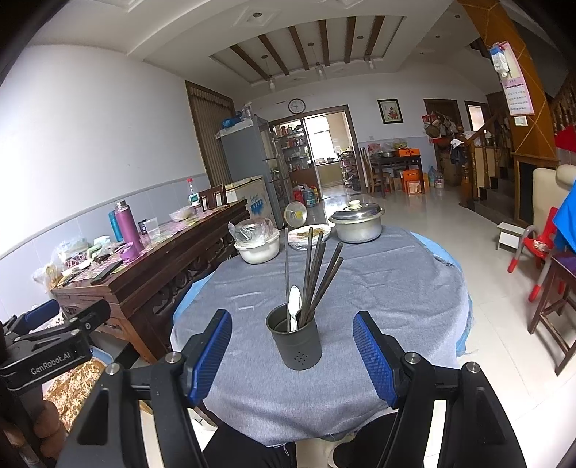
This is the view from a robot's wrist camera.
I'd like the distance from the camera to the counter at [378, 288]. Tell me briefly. 0.51 metres, roughly.
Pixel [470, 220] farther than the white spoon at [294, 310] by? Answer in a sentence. It's 1.72 metres deeper.
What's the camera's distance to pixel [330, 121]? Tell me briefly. 4.52 metres.
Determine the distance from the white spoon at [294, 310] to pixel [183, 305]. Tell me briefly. Around 0.49 metres.
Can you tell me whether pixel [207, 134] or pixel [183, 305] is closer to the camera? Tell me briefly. Looks like pixel [183, 305].
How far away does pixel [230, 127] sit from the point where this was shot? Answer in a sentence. The depth is 3.09 metres.
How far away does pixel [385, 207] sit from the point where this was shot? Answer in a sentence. I'd estimate 3.32 metres.
